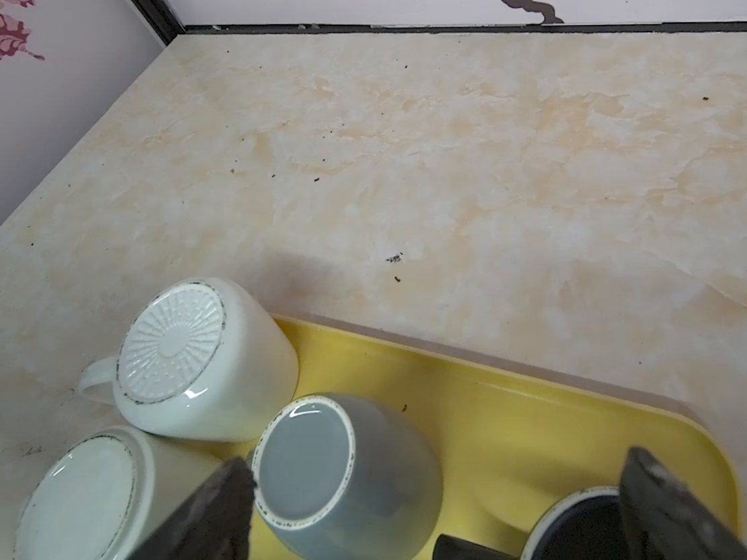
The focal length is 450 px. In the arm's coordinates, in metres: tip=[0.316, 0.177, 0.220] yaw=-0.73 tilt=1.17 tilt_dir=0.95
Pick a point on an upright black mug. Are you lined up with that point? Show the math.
Upright black mug: at (574, 554)
Where the gripper would land if it went straight down: (512, 552)
Error right in the image ~ 0.025 m
Error up in the image ~ -0.002 m
Image right, in the arm's axes = (cos(yaw), sin(yaw)) = (cos(-0.73), sin(-0.73)) = (0.745, -0.667)
Image up, in the arm's axes = (-sin(yaw), cos(yaw)) = (0.667, 0.745)
Move = error right * image right + error up * image up = 0.025 * (0.745, -0.667) + (-0.002) * (0.667, 0.745) = (0.017, -0.018) m
New position = tip + move = (0.316, 0.177) + (0.017, -0.018) = (0.333, 0.159) m
Distance to move = sqrt(0.017**2 + (-0.018)**2) = 0.025 m
Lined up (within 0.02 m)? 0.025 >= 0.02, so no
